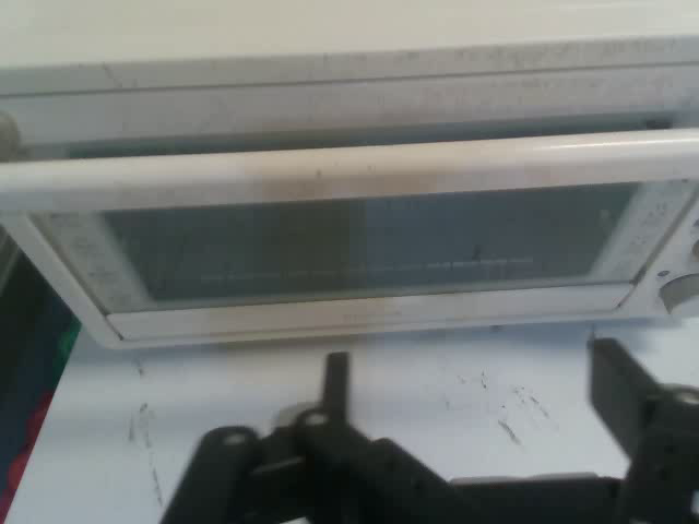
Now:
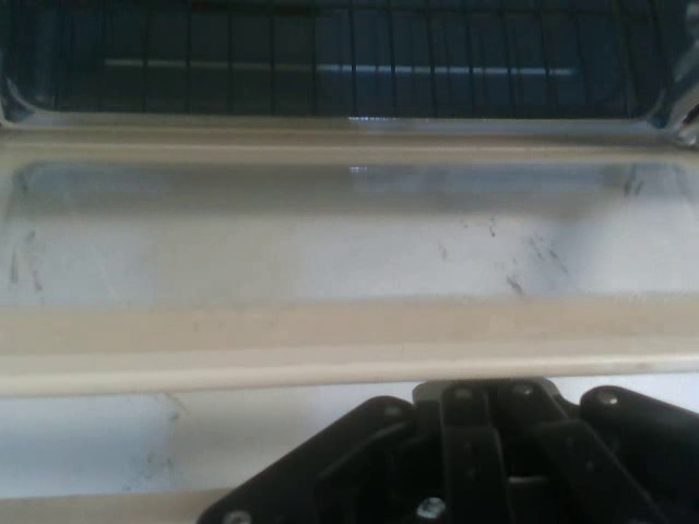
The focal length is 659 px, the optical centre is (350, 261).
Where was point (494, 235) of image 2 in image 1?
[485, 387]
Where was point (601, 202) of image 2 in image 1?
[569, 357]
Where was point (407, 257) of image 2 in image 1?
[419, 407]
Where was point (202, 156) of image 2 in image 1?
[264, 341]
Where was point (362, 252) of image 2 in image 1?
[383, 405]
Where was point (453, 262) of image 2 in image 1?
[455, 410]
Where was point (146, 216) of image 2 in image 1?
[225, 387]
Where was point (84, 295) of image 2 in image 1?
[180, 448]
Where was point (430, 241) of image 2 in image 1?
[436, 394]
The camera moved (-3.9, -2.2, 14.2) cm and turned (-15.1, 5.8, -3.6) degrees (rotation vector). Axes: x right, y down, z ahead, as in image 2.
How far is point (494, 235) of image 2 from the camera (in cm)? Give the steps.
Same point in image 1: (485, 387)
Lens distortion: small
With the camera's turn undone = (485, 387) rotated by (15.1, -5.8, 3.6) degrees = (412, 217)
Shift in x = 412 - 494 = -82 px
Pixels from centre = 412 - 350 = 62 px
Depth = (focal length * move right - pixels from centre * move ahead) / shift = (659 * (-3.9) - 62 * 14.2) / (-82) = (-2570.1 - 880.4) / (-82) = -3450.5 / (-82) = 42.1 cm
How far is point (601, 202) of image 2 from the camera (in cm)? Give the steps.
Same point in image 1: (569, 357)
Lens distortion: small
With the camera's turn undone = (569, 357) rotated by (15.1, -5.8, 3.6) degrees = (495, 193)
Shift in x = 495 - 601 = -106 px
Pixels from centre = 495 - 350 = 145 px
Depth = (focal length * move right - pixels from centre * move ahead) / shift = (659 * (-3.9) - 145 * 14.2) / (-106) = (-2570.1 - 2059) / (-106) = -4629.1 / (-106) = 43.7 cm
